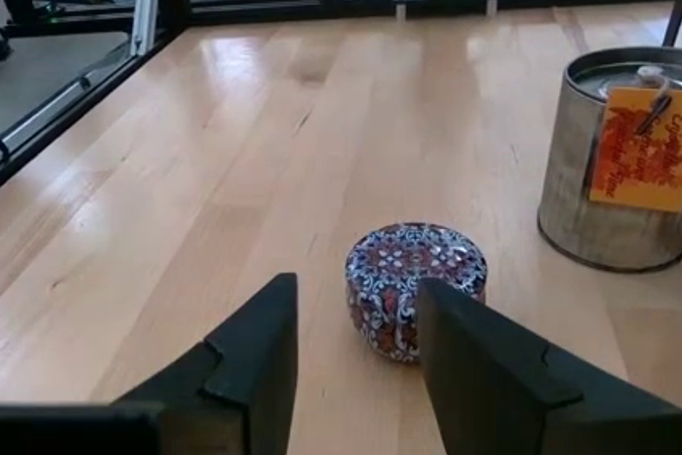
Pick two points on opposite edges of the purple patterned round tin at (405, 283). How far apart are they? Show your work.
Real size: about 6.4 cm
Edge pixels: (357, 328), (461, 234)
Size in pixels = sqrt((461 - 357)^2 + (328 - 234)^2) = 140 px
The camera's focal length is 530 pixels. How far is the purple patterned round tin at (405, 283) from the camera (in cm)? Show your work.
Depth = focal length * real size / size in pixels = 530 * 6.4 / 140 = 24.2 cm
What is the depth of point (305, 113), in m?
0.460
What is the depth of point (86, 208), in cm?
37.5
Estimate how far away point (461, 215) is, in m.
0.320
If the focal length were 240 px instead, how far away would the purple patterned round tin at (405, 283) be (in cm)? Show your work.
Depth = focal length * real size / size in pixels = 240 * 6.4 / 140 = 11.0 cm
